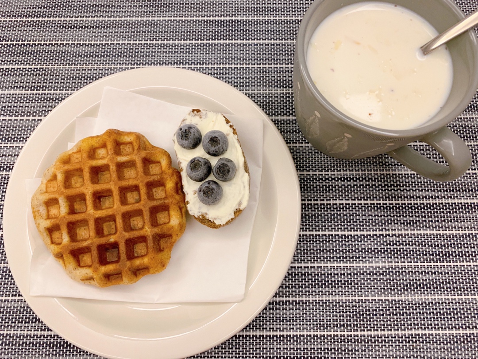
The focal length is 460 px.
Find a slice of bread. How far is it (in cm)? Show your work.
Location: (228, 187)
Edges: (202, 110), (223, 225)
Span in pixels = sqrt((223 - 202)^2 + (225 - 110)^2) = 117 px
True span ≈ 7.7 cm
Distance = focal length * true span / span in pixels = 460 * 7.7 / 117 = 30.3 cm
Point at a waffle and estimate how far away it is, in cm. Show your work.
Location: (110, 208)
Edges: (77, 280), (143, 136)
Span in pixels = sqrt((143 - 77)^2 + (280 - 136)^2) = 158 px
True span ≈ 10.7 cm
Distance = focal length * true span / span in pixels = 460 * 10.7 / 158 = 31.2 cm
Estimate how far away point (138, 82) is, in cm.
33.1
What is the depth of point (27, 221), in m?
0.32
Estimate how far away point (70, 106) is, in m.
0.33
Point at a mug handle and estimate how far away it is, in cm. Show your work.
Location: (445, 149)
Edges: (387, 154), (471, 155)
Span in pixels = sqrt((471 - 387)^2 + (155 - 154)^2) = 84 px
True span ≈ 4.8 cm
Distance = focal length * true span / span in pixels = 460 * 4.8 / 84 = 26.3 cm
